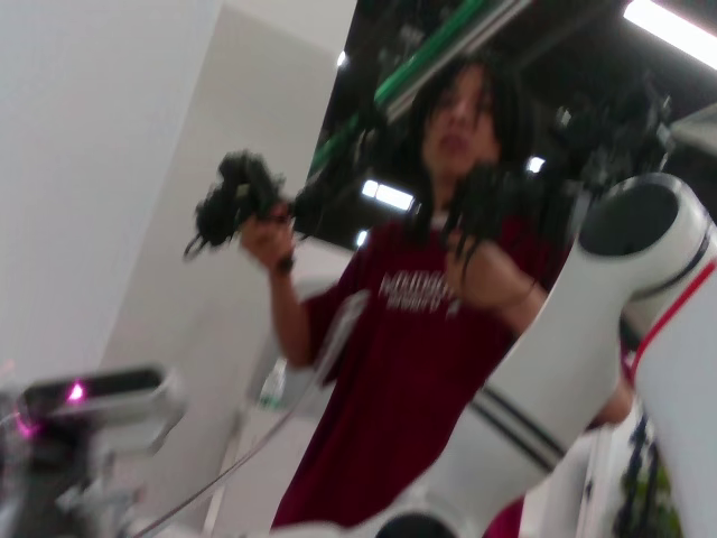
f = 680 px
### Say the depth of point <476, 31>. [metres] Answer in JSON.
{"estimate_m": 3.91}

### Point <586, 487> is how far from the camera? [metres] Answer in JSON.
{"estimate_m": 3.47}

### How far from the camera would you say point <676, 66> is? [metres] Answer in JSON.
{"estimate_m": 4.27}

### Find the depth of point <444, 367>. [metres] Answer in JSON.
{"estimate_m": 1.01}

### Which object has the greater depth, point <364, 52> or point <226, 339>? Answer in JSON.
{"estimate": "point <364, 52>"}

